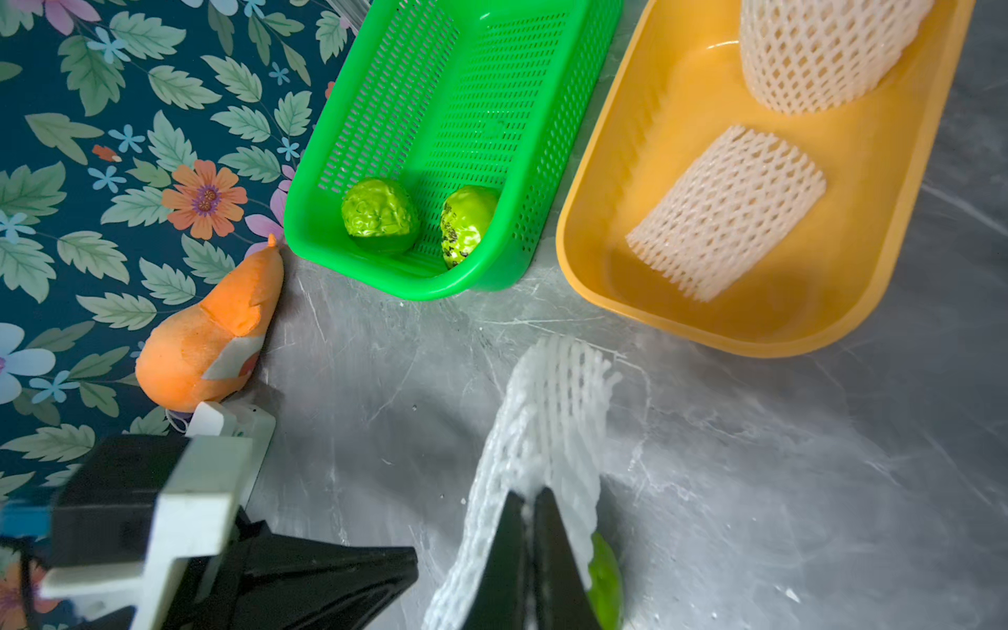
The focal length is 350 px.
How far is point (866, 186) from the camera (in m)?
0.209
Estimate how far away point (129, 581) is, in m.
0.120
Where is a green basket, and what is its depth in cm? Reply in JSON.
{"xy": [457, 106], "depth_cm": 41.2}
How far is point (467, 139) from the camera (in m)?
0.388
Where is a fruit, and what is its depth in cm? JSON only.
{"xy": [379, 211], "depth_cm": 33.2}
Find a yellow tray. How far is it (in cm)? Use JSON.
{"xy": [814, 290], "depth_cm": 21.1}
